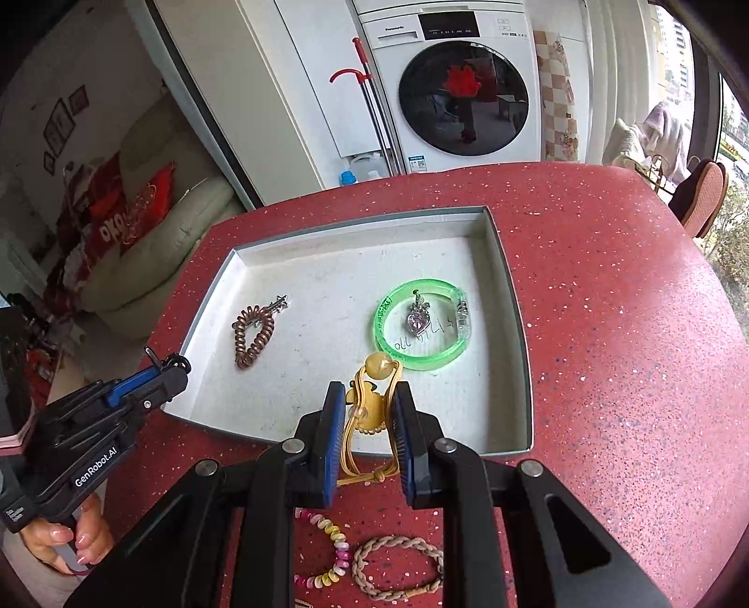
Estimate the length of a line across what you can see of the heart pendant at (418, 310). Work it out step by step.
Physical size ≈ 3.4 cm
Endpoints: (418, 293), (418, 336)
Size in the image = 336 - 293 = 43 px
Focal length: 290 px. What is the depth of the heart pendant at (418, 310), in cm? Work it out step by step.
Depth = focal length × physical size / size in the image = 290 × 3.4 / 43 = 22.9 cm
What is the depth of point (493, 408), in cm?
16.9
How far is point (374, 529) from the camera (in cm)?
14.8
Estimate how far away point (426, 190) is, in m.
0.338
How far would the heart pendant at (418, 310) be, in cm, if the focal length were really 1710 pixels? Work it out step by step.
Depth = focal length × physical size / size in the image = 1710 × 3.4 / 43 = 135.2 cm
